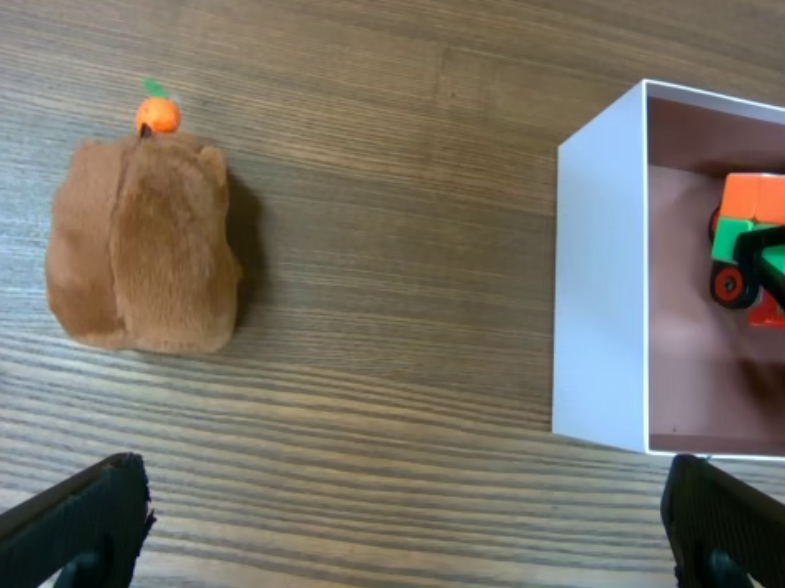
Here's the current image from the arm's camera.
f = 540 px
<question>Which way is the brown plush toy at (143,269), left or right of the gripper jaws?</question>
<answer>Left</answer>
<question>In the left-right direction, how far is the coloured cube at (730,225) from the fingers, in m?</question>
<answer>Right: 0.193 m</answer>
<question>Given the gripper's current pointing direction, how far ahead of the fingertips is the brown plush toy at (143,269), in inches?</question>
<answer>~5.1 in</answer>
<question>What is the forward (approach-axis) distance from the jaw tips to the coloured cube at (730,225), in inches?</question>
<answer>~9.3 in</answer>
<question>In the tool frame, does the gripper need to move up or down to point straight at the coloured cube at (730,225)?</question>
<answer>Down</answer>
